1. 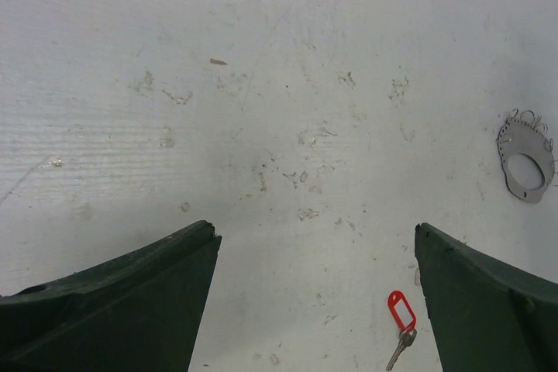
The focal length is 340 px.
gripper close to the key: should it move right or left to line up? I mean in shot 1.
right
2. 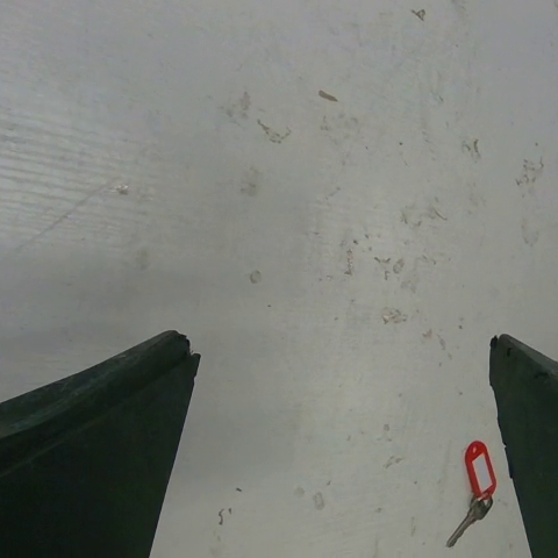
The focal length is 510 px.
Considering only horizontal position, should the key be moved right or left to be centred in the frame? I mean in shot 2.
left
